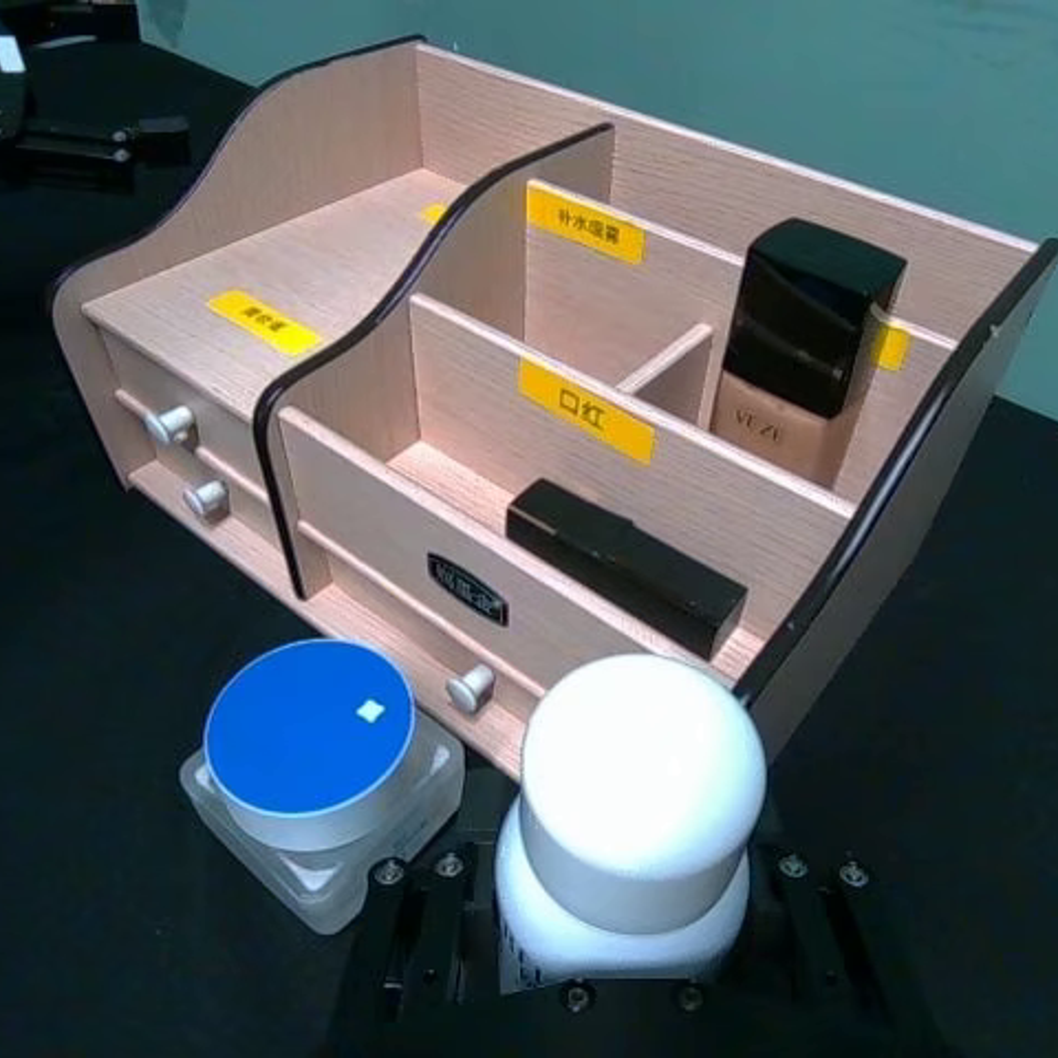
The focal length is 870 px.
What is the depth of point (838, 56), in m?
0.418
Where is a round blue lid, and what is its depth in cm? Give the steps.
Position in the image: (311, 721)
Edges: (208, 726), (413, 726)
Size in the image = 413 - 208 = 205 px
Actual size ~ 5.3 cm
Distance = focal length * actual size / size in the image = 870 * 5.3 / 205 = 22.5 cm
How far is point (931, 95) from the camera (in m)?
0.402
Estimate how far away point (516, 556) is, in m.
0.223
